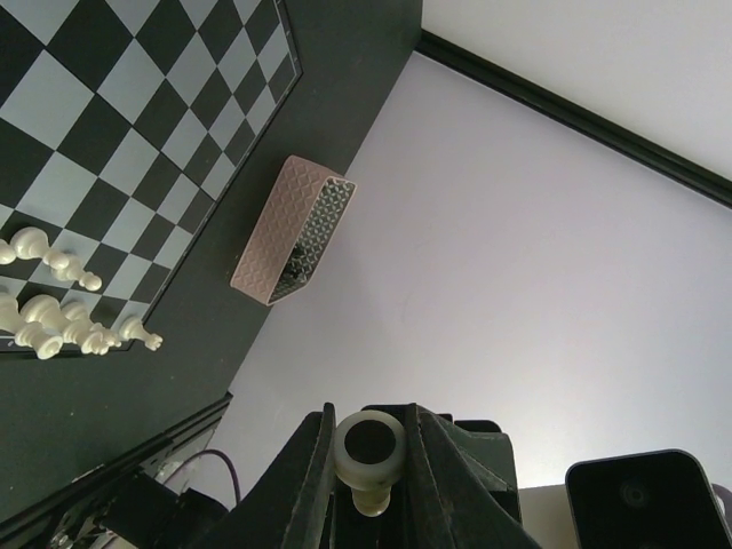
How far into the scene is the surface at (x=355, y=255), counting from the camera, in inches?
31.5 inches
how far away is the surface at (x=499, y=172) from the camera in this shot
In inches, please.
31.2 inches
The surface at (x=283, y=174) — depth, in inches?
19.5 inches
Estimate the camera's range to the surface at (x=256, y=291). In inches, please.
20.5 inches
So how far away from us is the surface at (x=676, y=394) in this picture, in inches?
30.0 inches
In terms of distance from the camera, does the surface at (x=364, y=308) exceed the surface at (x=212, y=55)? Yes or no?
Yes
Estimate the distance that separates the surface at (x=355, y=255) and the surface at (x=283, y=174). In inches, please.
12.7 inches
